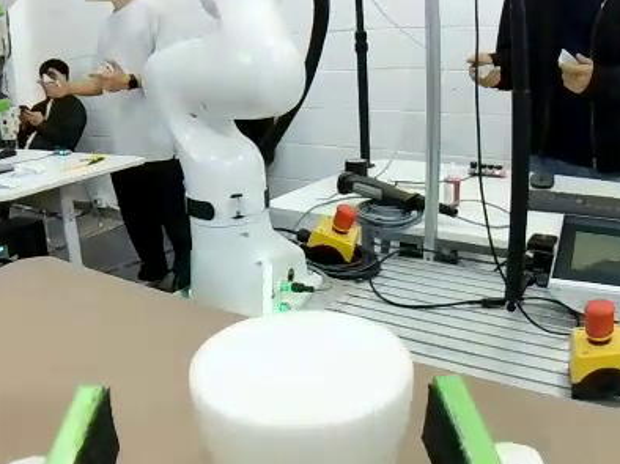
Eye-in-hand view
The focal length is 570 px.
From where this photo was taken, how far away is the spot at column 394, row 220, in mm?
1059 mm
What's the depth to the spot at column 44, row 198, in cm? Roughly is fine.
184 cm
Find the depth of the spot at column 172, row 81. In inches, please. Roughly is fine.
28 in
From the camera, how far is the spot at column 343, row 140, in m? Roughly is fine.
2.86 m
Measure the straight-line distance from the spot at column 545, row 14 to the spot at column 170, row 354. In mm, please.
1344 mm
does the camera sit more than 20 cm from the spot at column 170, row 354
Yes
